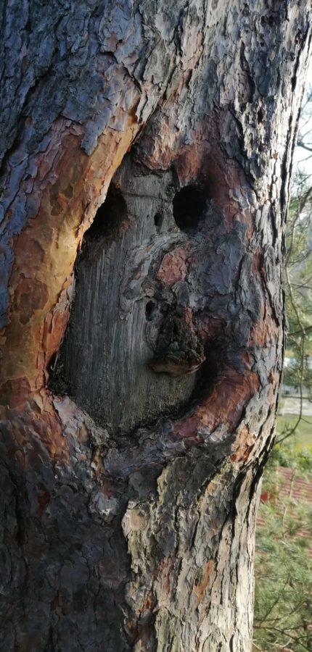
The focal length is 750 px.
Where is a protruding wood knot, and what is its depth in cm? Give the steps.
Position in the image: (177, 349)
Edges: (176, 316), (178, 375)
Size in the image = √((178 − 176)² + (375 − 316)²) = 59 px
Physical size ≈ 7.5 cm
Depth = focal length × physical size ÷ size in the image = 750 × 7.5 ÷ 59 = 95.3 cm
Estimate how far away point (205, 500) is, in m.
0.96
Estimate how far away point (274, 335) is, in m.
1.00
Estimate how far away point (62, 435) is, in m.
0.90
